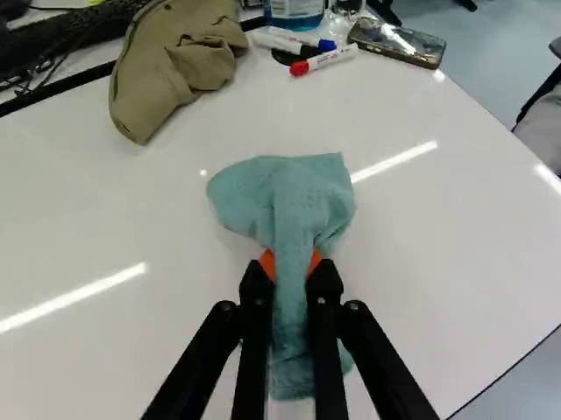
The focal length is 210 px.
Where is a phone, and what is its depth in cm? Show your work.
Location: (399, 44)
Edges: (351, 29), (442, 55)
Size in pixels = √((442 − 351)² + (55 − 29)²) = 95 px
True size ≈ 16.0 cm
Distance = focal length × true size ÷ size in pixels = 210 × 16.0 ÷ 95 = 35.4 cm
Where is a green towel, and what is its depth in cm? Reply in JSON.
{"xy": [294, 206], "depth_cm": 14.2}
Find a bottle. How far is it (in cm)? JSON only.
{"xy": [295, 11], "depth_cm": 35.0}
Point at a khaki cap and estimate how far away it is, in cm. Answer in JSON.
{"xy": [179, 58], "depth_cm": 29.3}
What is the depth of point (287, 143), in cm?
28.4
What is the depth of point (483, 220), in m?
0.24
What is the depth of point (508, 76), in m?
1.50
